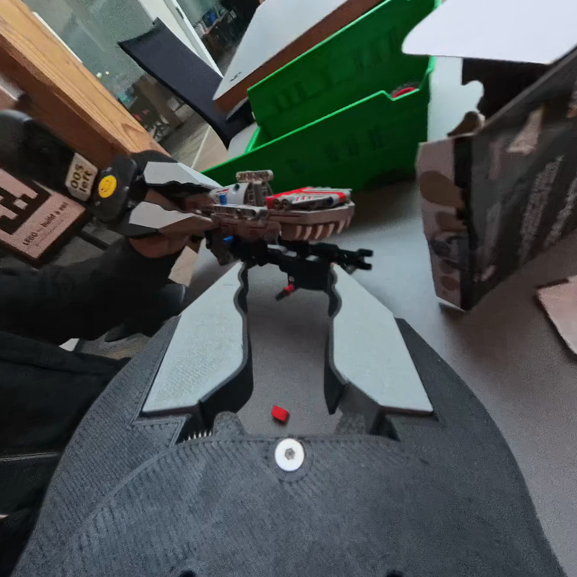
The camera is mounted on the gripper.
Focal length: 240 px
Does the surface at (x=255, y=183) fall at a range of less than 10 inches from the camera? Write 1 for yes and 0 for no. 1
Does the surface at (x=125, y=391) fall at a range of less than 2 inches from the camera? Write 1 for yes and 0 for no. 0
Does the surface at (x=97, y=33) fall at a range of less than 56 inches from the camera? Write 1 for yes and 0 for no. 0
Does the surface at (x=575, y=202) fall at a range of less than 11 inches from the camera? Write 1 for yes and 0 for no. 1
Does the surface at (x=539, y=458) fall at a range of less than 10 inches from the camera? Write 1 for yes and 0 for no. 1
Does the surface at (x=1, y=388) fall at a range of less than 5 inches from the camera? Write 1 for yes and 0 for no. 0
